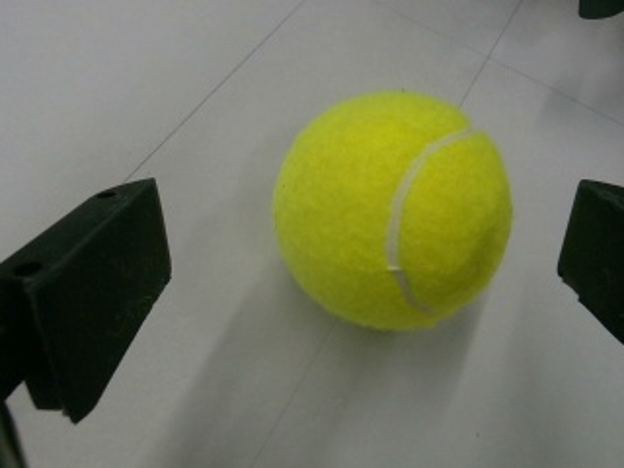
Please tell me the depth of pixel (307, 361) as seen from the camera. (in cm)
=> 13.5 centimeters
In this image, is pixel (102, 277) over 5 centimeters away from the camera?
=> yes
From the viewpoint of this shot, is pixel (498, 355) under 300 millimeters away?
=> yes
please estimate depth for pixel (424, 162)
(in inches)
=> 3.7 inches
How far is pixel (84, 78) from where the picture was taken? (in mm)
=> 177 millimeters
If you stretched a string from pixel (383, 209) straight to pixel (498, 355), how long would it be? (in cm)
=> 8.2 centimeters
